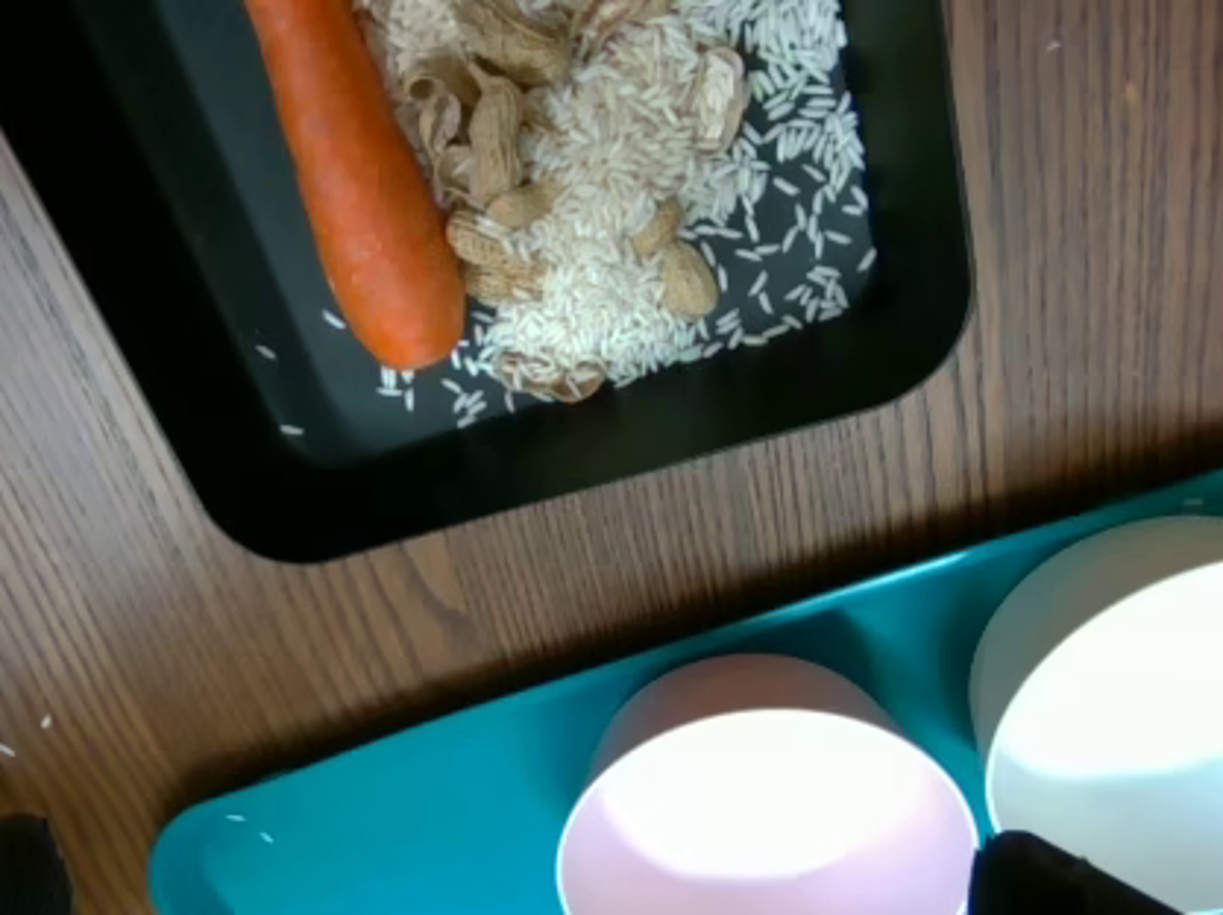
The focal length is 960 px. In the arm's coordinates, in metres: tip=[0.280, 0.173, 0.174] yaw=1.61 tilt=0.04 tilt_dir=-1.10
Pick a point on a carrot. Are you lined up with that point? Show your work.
Carrot: at (376, 218)
Going straight down, the gripper lands at: (539, 356)
Gap right in the image ≈ -0.038 m
Gap up in the image ≈ 0.039 m
Image right, in the arm's axes = (cos(yaw), sin(yaw)) = (cos(1.61), sin(1.61)) = (-0.039, 0.999)
Image up, in the arm's axes = (-sin(yaw), cos(yaw)) = (-0.999, -0.039)
Move = gap right × image right + gap up × image up = -0.038 × (-0.039, 0.999) + 0.039 × (-0.999, -0.039) = (-0.037, -0.039) m
New position = tip + move = (0.280, 0.173) + (-0.037, -0.039) = (0.243, 0.134) m
Length of the move = √((-0.037)² + (-0.039)²) = 0.054 m
Lined up (within 0.02 m)? 0.054 ≥ 0.02, so no
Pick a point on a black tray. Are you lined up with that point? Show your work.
Black tray: at (121, 77)
Going straight down, the gripper lands at: (539, 356)
Gap right in the image ≈ -0.101 m
Gap up in the image ≈ 0.067 m
Image right, in the arm's axes = (cos(yaw), sin(yaw)) = (cos(1.61), sin(1.61)) = (-0.039, 0.999)
Image up, in the arm's axes = (-sin(yaw), cos(yaw)) = (-0.999, -0.039)
Move = gap right × image right + gap up × image up = -0.101 × (-0.039, 0.999) + 0.067 × (-0.999, -0.039) = (-0.063, -0.104) m
New position = tip + move = (0.280, 0.173) + (-0.063, -0.104) = (0.217, 0.069) m
Length of the move = √((-0.063)² + (-0.104)²) = 0.122 m
Lined up (within 0.02 m)? 0.122 ≥ 0.02, so no
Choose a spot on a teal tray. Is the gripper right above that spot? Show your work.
Teal tray: at (356, 878)
Going straight down, the gripper lands at: (539, 356)
Gap right in the image ≈ -0.065 m
Gap up in the image ≈ -0.200 m
Image right, in the arm's axes = (cos(yaw), sin(yaw)) = (cos(1.61), sin(1.61)) = (-0.039, 0.999)
Image up, in the arm's axes = (-sin(yaw), cos(yaw)) = (-0.999, -0.039)
Move = gap right × image right + gap up × image up = -0.065 × (-0.039, 0.999) + (-0.200) × (-0.999, -0.039) = (0.202, -0.057) m
New position = tip + move = (0.280, 0.173) + (0.202, -0.057) = (0.482, 0.116) m
Length of the move = √(0.202² + (-0.057)²) = 0.210 m
Lined up (within 0.02 m)? 0.210 ≥ 0.02, so no
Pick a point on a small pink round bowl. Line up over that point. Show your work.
Small pink round bowl: at (766, 849)
Going straight down, the gripper lands at: (539, 356)
Gap right in the image ≈ 0.079 m
Gap up in the image ≈ -0.170 m
Image right, in the arm's axes = (cos(yaw), sin(yaw)) = (cos(1.61), sin(1.61)) = (-0.039, 0.999)
Image up, in the arm's axes = (-sin(yaw), cos(yaw)) = (-0.999, -0.039)
Move = gap right × image right + gap up × image up = 0.079 × (-0.039, 0.999) + (-0.170) × (-0.999, -0.039) = (0.167, 0.086) m
New position = tip + move = (0.280, 0.173) + (0.167, 0.086) = (0.447, 0.259) m
Length of the move = √(0.167² + 0.086²) = 0.188 m
Lined up to begin with (within 0.02 m)? 0.188 ≥ 0.02, so no
